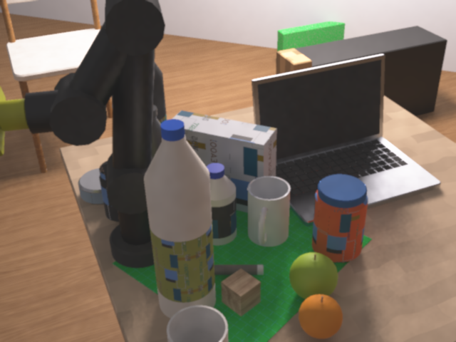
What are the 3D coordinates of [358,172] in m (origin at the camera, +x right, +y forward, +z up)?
(0.263, 1.177, -0.004)

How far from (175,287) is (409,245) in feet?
1.396

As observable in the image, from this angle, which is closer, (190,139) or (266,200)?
(266,200)

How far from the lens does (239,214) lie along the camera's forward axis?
1094 mm

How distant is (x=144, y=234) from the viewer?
0.964 m

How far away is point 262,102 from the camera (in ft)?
3.776

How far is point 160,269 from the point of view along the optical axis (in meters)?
0.836

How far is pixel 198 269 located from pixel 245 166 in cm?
26.9

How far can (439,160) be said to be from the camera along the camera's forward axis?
4.048ft

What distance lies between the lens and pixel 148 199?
78.0cm

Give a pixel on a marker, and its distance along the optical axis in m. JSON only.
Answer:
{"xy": [235, 268], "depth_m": 0.949}

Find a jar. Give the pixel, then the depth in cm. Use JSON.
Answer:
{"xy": [340, 217], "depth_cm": 91.8}

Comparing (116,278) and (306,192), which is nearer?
(116,278)

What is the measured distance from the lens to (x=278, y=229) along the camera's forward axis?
998 millimetres

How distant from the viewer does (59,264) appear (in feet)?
6.715

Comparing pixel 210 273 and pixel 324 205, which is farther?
pixel 324 205

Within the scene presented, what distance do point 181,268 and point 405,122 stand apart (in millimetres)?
780

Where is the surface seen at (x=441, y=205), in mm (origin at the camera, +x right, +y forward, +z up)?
(402, 1103, -65)

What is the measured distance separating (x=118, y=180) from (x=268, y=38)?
2.940 metres
